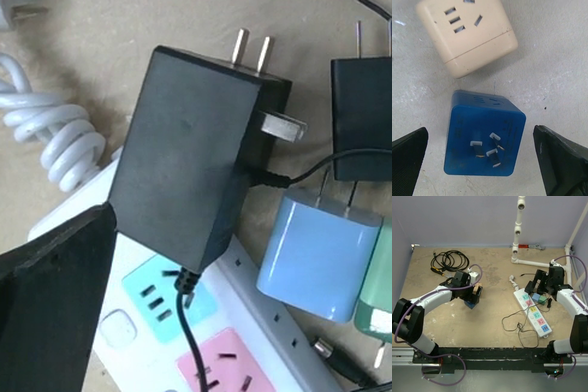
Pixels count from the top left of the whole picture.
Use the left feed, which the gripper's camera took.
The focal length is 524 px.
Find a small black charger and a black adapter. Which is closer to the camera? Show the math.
Small black charger: pixel (376, 118), depth ≈ 20.3 cm
Black adapter: pixel (194, 160), depth ≈ 18.3 cm
Compare the depths: 18.3 < 20.3
Answer: black adapter
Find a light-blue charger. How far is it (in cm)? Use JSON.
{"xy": [320, 250], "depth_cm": 20.9}
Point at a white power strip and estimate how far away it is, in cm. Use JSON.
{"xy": [158, 316], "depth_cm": 22.4}
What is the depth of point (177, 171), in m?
0.185
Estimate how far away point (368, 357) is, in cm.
23.3
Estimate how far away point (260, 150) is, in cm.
20.8
